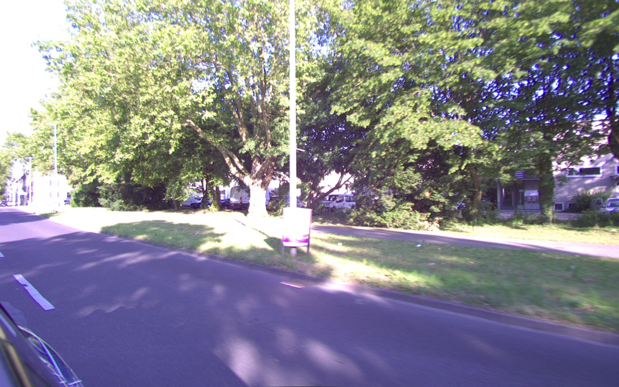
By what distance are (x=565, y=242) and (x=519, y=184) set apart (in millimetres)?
26530

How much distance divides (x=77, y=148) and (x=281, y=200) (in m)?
23.6

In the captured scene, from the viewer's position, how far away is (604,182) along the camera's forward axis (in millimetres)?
27740

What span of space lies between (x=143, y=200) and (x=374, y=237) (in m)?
36.5

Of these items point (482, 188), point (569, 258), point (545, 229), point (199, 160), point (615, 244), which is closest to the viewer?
point (569, 258)

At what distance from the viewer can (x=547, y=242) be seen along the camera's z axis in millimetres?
9099

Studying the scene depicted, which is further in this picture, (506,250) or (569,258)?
(506,250)

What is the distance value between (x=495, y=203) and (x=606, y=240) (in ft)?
21.6

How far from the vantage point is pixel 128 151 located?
77.9 ft

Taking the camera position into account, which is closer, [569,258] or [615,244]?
[569,258]

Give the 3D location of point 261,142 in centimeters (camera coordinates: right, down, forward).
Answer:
(-312, -357, 2347)

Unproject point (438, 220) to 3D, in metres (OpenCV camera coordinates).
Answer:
(6.39, 1.28, 15.35)

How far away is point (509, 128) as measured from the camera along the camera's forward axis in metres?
12.0

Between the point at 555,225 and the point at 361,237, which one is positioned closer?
the point at 361,237

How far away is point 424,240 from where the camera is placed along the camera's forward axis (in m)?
9.13

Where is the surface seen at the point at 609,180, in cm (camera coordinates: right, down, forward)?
(2606, -98, 2752)

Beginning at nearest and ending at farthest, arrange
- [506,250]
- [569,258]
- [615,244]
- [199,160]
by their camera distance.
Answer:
[569,258] → [506,250] → [615,244] → [199,160]

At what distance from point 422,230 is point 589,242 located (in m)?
4.96

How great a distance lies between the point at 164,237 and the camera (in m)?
10.8

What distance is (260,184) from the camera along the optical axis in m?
22.9

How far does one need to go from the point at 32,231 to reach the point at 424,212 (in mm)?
17811

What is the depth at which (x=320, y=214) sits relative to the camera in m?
22.6

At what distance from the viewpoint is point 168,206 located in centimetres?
3859
